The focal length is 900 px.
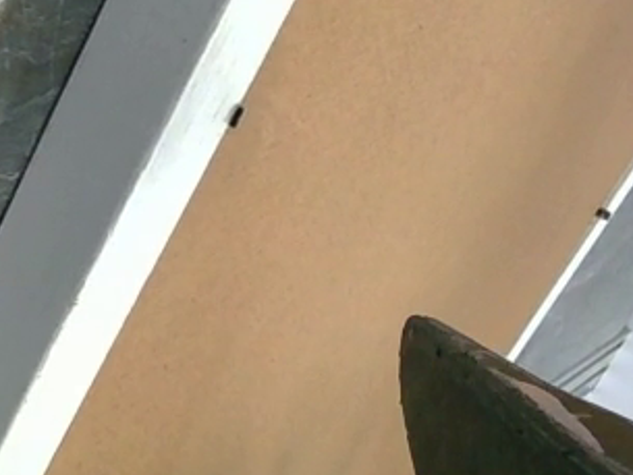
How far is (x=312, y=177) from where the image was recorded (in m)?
0.214

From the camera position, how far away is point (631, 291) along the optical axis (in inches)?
31.22

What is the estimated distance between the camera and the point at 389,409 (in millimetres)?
373

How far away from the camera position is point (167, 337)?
0.201 m

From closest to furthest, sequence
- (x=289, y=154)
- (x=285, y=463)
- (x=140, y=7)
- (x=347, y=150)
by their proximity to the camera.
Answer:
1. (x=140, y=7)
2. (x=289, y=154)
3. (x=347, y=150)
4. (x=285, y=463)

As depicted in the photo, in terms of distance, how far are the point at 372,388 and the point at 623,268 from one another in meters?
0.417

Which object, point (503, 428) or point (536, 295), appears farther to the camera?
point (536, 295)

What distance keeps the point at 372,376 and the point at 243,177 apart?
0.520 ft

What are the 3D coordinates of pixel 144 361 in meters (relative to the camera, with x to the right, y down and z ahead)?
(-0.039, 0.028, 0.200)

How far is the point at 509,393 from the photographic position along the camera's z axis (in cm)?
11.1

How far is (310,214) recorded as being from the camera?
22.3cm

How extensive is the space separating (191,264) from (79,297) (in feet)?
0.117

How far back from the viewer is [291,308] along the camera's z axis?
24.4cm

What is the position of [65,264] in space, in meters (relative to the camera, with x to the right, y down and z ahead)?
(-0.047, 0.005, 0.161)

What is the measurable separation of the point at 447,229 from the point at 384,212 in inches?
2.07

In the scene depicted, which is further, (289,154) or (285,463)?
(285,463)

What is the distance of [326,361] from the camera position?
0.286m

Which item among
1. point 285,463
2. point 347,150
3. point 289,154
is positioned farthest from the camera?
point 285,463

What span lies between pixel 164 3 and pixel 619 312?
2.329ft

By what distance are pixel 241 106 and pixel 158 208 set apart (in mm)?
25

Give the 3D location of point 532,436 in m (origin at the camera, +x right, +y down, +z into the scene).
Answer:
(0.022, 0.021, 0.102)

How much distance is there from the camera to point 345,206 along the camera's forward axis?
23.6 centimetres

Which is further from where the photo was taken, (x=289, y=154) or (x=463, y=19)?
(x=463, y=19)
